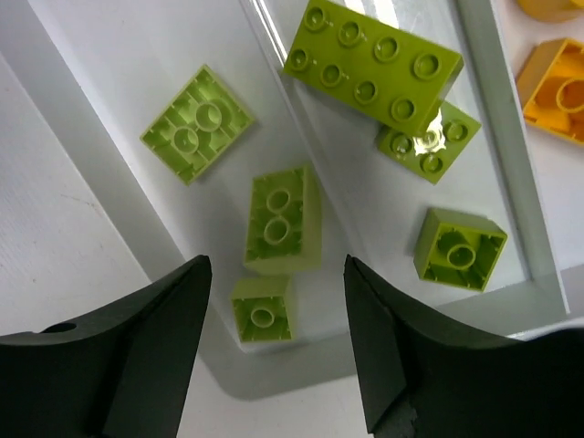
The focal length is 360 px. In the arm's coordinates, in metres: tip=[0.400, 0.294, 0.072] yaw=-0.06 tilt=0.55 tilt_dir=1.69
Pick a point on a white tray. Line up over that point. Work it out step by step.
White tray: at (130, 54)
Spot straight below the gripper: (280, 252)
Error right in the image ~ -0.079 m
Error up in the image ~ 0.085 m
Image right, in the arm's axes = (cos(yaw), sin(yaw)) = (cos(-0.06), sin(-0.06)) = (0.998, -0.060)
Image up, in the arm's axes = (-sin(yaw), cos(yaw)) = (0.060, 0.998)
Move = error right * image right + error up * image up = -0.079 * (0.998, -0.060) + 0.085 * (0.060, 0.998) = (-0.074, 0.090) m
Target = tip + move = (0.400, 0.294) + (-0.074, 0.090) = (0.326, 0.384) m
Distance to move = sqrt((-0.074)**2 + 0.090**2) = 0.117 m
Lined up before the move (within 0.02 m)? 0.117 >= 0.02, so no
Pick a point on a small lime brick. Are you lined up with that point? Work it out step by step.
Small lime brick: at (459, 246)
Spot straight below the gripper: (280, 252)
Error right in the image ~ 0.083 m
Error up in the image ~ 0.000 m
Image right, in the arm's axes = (cos(yaw), sin(yaw)) = (cos(-0.06), sin(-0.06)) = (0.998, -0.060)
Image up, in the arm's axes = (-sin(yaw), cos(yaw)) = (0.060, 0.998)
Move = error right * image right + error up * image up = 0.083 * (0.998, -0.060) + 0.000 * (0.060, 0.998) = (0.083, -0.005) m
Target = tip + move = (0.400, 0.294) + (0.083, -0.005) = (0.483, 0.289) m
Distance to move = sqrt(0.083**2 + (-0.005)**2) = 0.083 m
Lined up (within 0.02 m)? 0.083 >= 0.02, so no
